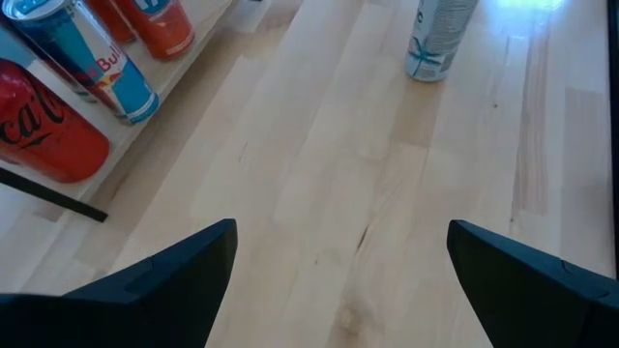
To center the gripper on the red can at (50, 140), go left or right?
Left, that's it.
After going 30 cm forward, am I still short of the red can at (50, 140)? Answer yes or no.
no
